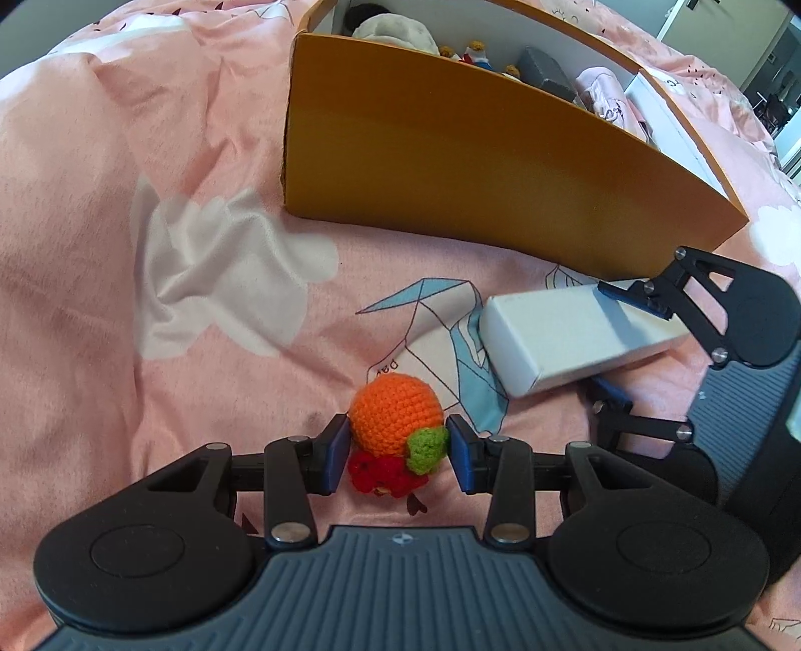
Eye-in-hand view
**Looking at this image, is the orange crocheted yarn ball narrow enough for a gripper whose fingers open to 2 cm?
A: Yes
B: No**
B

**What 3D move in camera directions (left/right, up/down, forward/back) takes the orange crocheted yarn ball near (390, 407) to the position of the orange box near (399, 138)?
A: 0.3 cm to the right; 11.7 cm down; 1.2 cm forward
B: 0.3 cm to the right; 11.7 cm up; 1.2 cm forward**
B

